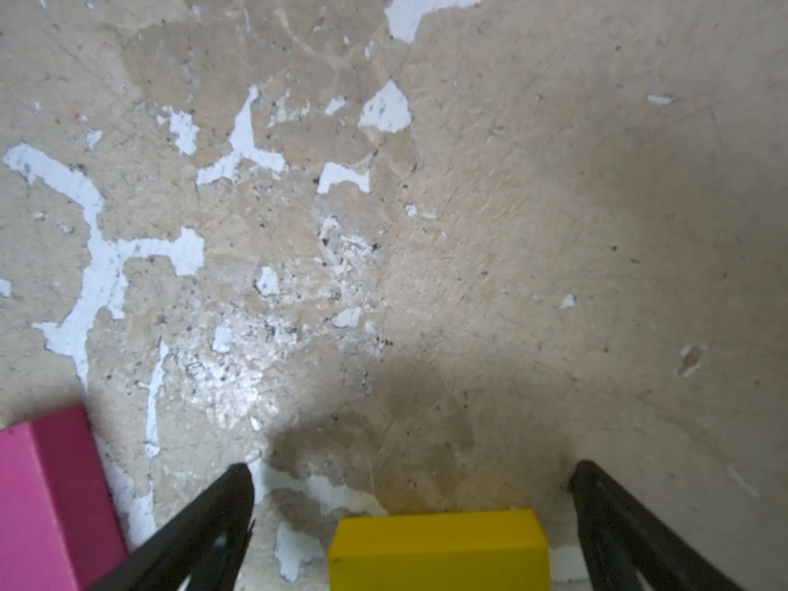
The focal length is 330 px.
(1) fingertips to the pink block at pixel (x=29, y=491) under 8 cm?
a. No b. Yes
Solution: a
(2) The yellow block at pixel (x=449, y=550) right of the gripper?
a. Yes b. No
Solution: a
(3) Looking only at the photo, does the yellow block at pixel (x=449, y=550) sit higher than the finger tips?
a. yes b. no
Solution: b
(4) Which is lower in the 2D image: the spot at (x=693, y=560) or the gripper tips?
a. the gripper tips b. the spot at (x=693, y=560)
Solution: b
